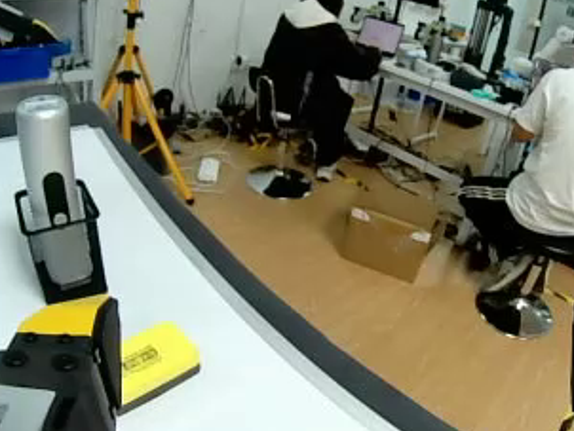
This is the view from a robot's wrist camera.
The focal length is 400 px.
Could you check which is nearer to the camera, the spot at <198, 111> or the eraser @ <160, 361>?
The eraser @ <160, 361>
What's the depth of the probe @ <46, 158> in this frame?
0.29 m
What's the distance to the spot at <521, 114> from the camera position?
1.16 m
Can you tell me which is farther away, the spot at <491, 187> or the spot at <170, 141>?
The spot at <170, 141>
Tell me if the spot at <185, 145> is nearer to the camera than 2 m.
No
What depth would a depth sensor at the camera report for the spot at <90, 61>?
1.89 m
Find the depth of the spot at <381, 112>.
3.55 m
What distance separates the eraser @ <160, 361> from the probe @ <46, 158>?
0.19 m
